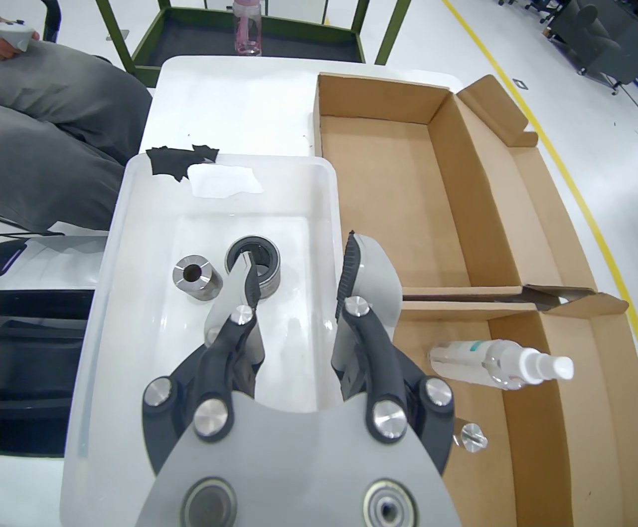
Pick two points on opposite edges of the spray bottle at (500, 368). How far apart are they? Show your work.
Real size ~ 4.1 cm
Endpoints: (496, 388), (506, 340)
Size in pixels = sqrt((506 - 496)**2 + (388 - 340)**2) = 49 px
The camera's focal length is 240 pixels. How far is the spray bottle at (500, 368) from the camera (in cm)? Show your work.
Distance = focal length * real size / size in pixels = 240 * 4.1 / 49 = 20.1 cm
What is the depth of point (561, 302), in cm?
24.0
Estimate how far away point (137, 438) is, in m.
0.216
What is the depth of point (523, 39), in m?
2.190
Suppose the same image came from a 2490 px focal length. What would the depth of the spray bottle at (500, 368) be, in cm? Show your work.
Distance = focal length * real size / size in pixels = 2490 * 4.1 / 49 = 208.3 cm
